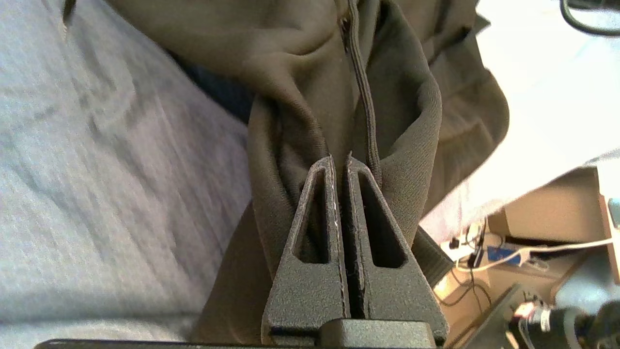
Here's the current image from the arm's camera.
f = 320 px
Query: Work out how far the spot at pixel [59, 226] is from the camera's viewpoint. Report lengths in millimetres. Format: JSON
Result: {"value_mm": 228}
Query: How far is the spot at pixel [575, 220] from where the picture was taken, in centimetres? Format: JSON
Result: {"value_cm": 108.6}
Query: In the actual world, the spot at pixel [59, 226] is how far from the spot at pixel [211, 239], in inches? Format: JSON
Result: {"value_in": 4.2}
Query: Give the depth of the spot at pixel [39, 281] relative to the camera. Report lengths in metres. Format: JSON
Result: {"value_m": 0.222}
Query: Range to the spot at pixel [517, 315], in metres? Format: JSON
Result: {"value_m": 0.520}
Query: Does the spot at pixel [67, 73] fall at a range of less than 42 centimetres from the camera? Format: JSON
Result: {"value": true}
